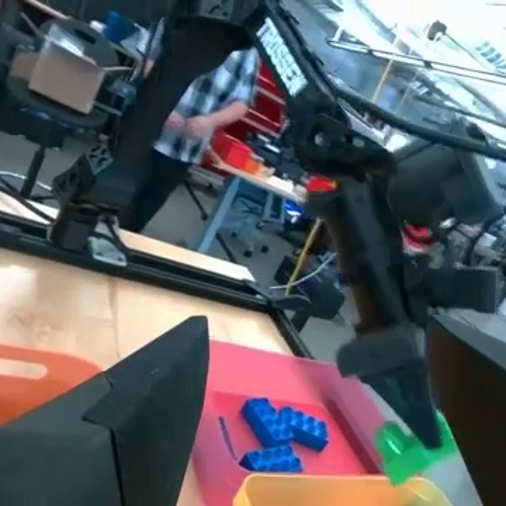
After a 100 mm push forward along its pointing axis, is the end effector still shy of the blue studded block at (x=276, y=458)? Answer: yes
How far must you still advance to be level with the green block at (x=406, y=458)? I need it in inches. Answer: 6.7 in
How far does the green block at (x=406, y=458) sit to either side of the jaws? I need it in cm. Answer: 9.0 cm right
